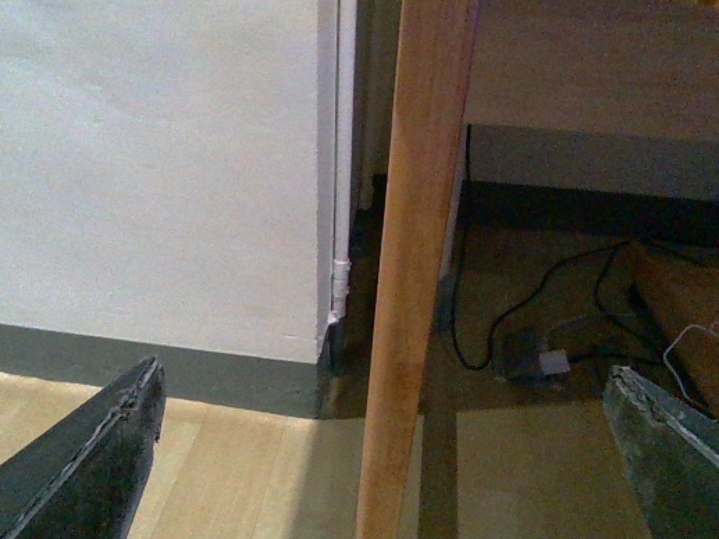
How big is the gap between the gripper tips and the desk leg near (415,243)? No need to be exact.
255 millimeters.
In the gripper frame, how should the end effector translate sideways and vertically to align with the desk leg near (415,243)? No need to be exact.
Right 43 millimeters, down 94 millimeters.
